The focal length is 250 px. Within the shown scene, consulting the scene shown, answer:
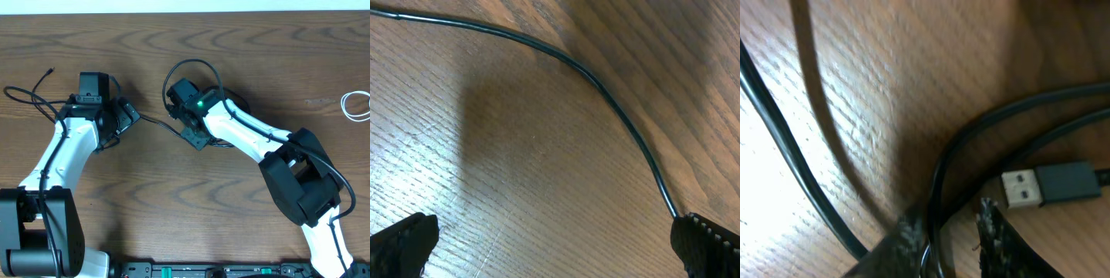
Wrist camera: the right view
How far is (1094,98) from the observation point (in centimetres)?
8.8

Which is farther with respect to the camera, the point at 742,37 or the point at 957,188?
the point at 957,188

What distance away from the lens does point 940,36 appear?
7.8 centimetres

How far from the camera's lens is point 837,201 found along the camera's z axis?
95 millimetres

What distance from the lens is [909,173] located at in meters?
0.09

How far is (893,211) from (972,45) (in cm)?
6.7

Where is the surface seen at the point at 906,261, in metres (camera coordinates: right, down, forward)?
(-0.005, 0.032, 0.066)

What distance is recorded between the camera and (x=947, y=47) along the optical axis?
7.9 cm

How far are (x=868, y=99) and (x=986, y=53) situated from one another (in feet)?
0.14

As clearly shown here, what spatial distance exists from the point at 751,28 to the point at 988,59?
71 mm

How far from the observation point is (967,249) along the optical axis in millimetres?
106

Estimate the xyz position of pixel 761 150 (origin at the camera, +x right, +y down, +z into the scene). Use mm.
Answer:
(-54, 4, 87)

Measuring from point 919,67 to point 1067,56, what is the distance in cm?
5.1

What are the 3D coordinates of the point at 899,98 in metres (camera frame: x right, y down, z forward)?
(-0.008, -0.013, 0.084)

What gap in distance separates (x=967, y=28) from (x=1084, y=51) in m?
0.04

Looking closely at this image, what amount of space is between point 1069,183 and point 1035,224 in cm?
2.4

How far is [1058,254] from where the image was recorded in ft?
0.36

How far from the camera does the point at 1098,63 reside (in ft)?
0.27

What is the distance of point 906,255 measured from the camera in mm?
66
